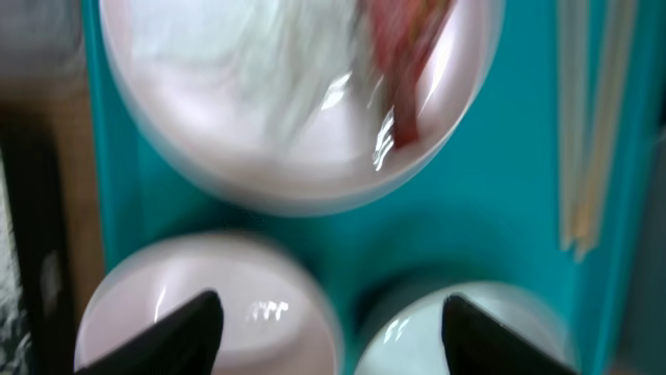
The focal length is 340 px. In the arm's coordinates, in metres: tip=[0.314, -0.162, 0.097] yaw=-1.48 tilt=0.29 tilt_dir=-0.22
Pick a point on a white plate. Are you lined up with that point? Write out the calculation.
White plate: at (315, 180)
Spot straight below the gripper: (316, 213)
Error right in the image ≈ -0.001 m
Error up in the image ≈ 0.021 m
Image right, in the arm's axes = (cos(yaw), sin(yaw)) = (cos(-1.48), sin(-1.48)) = (0.091, -0.996)
Image up, in the arm's axes = (-sin(yaw), cos(yaw)) = (0.996, 0.091)
Move = error right · image right + error up · image up = -0.001 · (0.091, -0.996) + 0.021 · (0.996, 0.091) = (0.021, 0.003) m
Goal = tip + move = (0.314, -0.162) + (0.021, 0.003) = (0.335, -0.159) m
Distance to move = √(0.021² + 0.003²) = 0.021 m
Lined up (within 0.02 m)? 0.021 ≥ 0.02, so no
